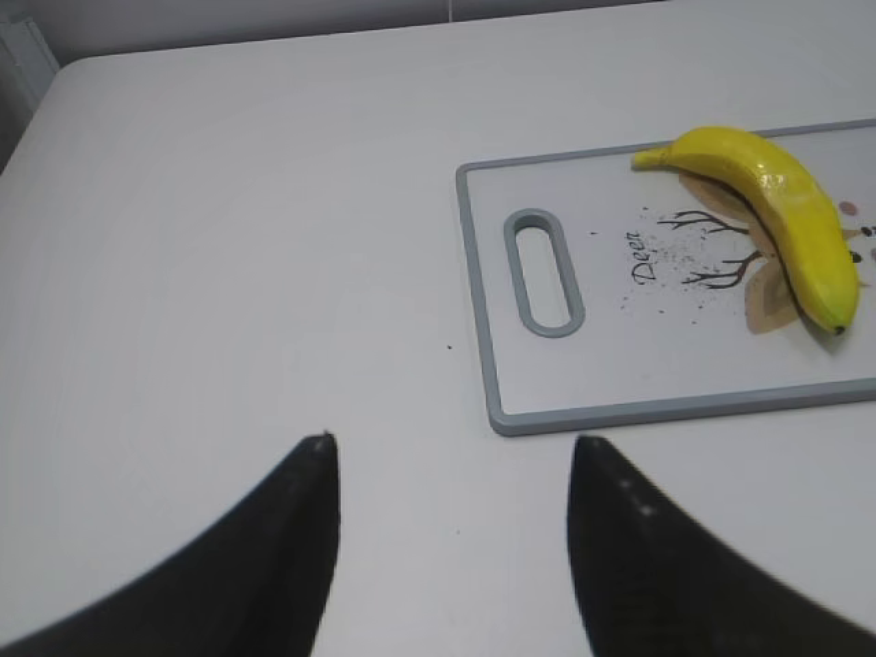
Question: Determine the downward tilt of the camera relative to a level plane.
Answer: About 53°

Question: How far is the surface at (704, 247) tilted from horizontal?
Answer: About 0°

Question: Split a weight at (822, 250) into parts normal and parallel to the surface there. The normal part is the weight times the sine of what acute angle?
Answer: About 84°

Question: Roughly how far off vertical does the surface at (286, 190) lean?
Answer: About 90°

